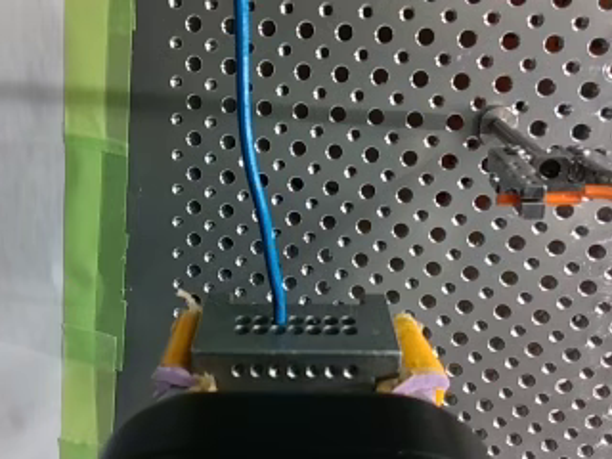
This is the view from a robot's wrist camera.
How much distance separates the camera from the spot at 129,90? No need to be exact. Answer: Its depth is about 325 mm.
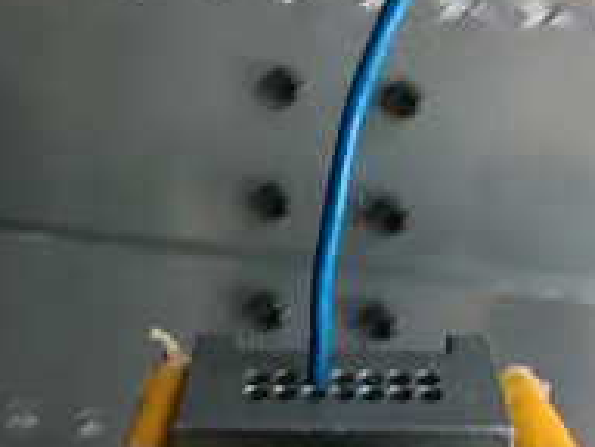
How much distance separates the camera from the spot at 463,103? No need to be exact. Answer: Its depth is about 234 mm.
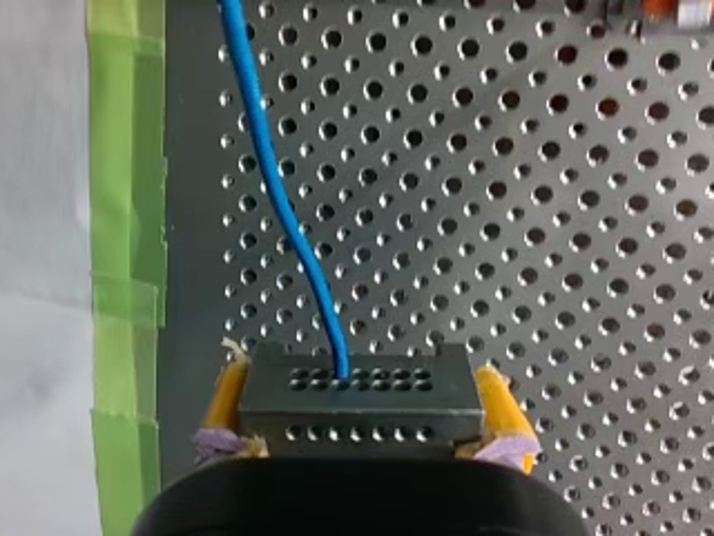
How much distance separates the camera from the dark perforated connector block at 358,420? No need to be exact. Answer: Its depth is about 121 mm.
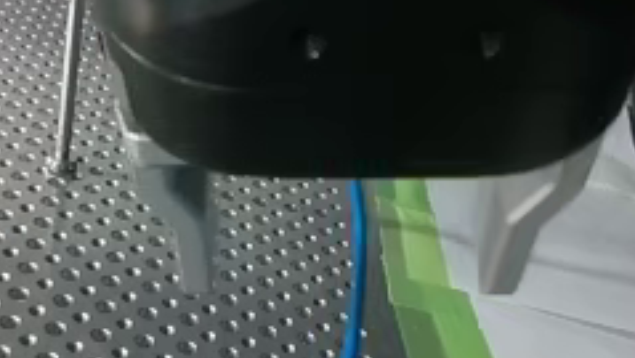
How much distance separates the camera from the spot at 158,300? No need to be exact. Answer: Its depth is about 393 mm.
